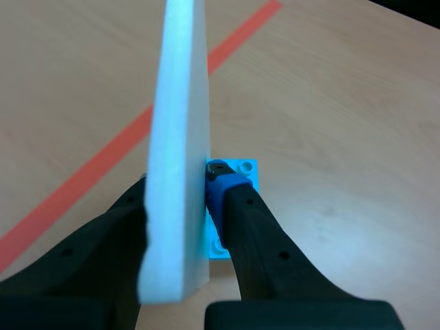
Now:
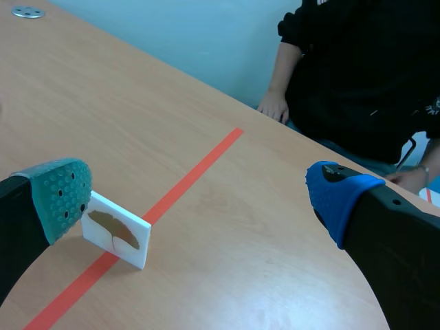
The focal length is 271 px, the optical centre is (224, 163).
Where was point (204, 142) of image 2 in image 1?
[218, 23]
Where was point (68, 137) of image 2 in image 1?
out of view
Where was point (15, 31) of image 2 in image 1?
out of view
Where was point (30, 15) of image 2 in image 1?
out of view
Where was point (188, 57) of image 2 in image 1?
out of view
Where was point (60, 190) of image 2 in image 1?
on the gripper
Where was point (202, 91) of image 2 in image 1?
out of view
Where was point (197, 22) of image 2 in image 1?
out of view
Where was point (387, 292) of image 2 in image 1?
on the gripper
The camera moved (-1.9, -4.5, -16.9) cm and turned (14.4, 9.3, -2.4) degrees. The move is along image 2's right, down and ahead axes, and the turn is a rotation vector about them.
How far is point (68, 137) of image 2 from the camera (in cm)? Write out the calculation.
In image 1: out of view, so can't triangulate
Depth ≈ 45.0 cm
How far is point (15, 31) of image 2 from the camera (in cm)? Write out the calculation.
In image 1: out of view, so can't triangulate
Depth ≈ 64.4 cm
